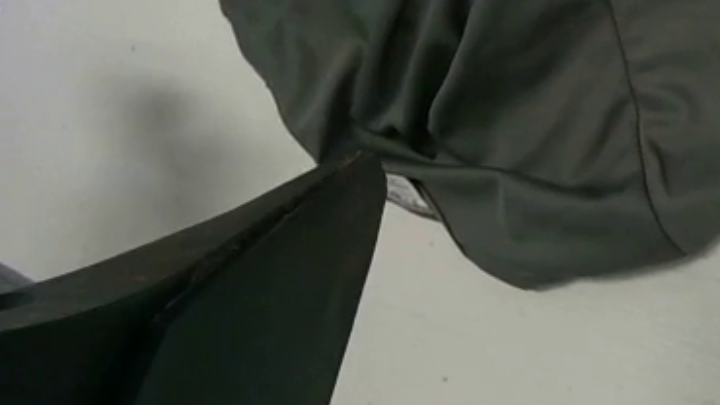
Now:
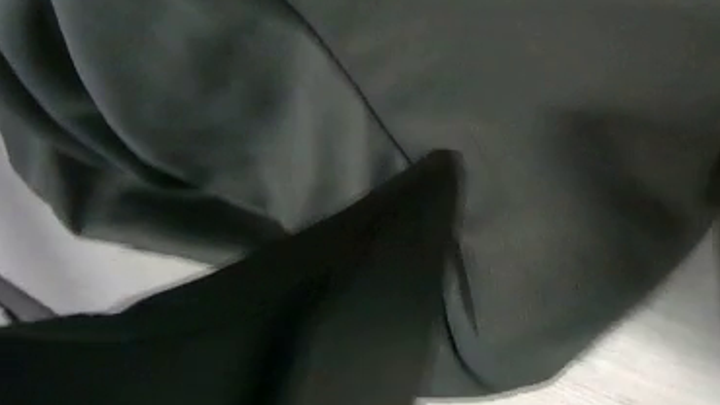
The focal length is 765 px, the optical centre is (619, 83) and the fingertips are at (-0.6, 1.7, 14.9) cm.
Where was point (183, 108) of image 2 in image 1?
[503, 55]
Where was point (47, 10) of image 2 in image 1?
out of view
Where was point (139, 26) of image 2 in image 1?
out of view
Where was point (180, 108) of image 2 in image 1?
[501, 54]
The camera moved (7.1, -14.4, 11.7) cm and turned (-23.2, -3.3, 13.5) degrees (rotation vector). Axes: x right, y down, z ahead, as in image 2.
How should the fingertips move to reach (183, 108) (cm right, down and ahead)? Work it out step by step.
In image 1: (503, 55)
Lens distortion: small
Without the rotation = (503, 55) rotated by (23.2, 3.3, -13.5) degrees = (496, -247)
Parallax in y = -247 - 108 = -355 px
Pixels from centre = -247 - 83 = -330 px
Depth = (focal length * move down - pixels from centre * move ahead) / parallax = (765 * (-14.4) - (-330) * 11.7) / (-355) = (-11016 - (-3861)) / (-355) = -7155 / (-355) = 20.2 cm
Right of the camera ~ -11.7 cm
Down from the camera ~ 0.6 cm
From the fingertips = (right, down, depth) - fingertips = (-11.7, 0.6, 20.2) - (-0.6, 1.7, 14.9) = (-11.1, -1.1, 5.3) cm
Would closing now pinch that exact spot? no
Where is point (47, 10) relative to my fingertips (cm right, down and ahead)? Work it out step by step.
In image 1: out of view, so can't triangulate
Depth by eye ~ 18.2 cm
Right of the camera ~ -13.8 cm
Down from the camera ~ -1.8 cm
From the fingertips = (right, down, depth) - fingertips = (-13.8, -1.8, 18.2) - (-0.6, 1.7, 14.9) = (-13.2, -3.5, 3.3) cm
Would closing now pinch that exact spot? no
